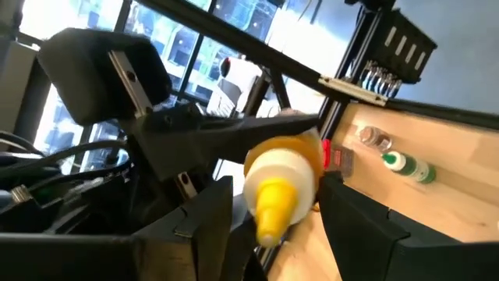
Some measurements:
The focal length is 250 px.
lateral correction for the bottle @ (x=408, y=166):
right
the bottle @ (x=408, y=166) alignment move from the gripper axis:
230 mm to the right, then 111 mm down
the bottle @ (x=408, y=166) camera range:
386 mm
